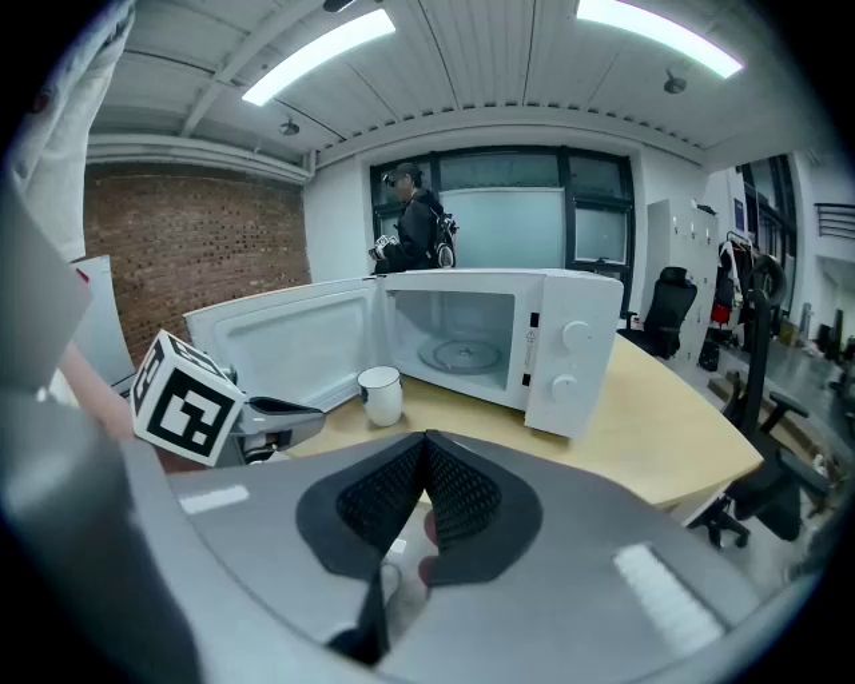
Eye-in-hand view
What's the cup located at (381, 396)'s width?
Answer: 6.6 cm
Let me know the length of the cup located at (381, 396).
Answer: 10.8 cm
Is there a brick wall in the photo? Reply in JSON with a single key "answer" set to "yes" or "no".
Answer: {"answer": "yes"}
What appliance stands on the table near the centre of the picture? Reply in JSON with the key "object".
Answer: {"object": "microwave"}
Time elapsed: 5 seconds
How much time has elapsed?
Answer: 5 seconds
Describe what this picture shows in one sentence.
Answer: A gripper's wide-angle camera looks over a table holding an open white microwave and a white cup, with another gripper to the left and a person in dark clothes standing in the background of a room with a brick wall.
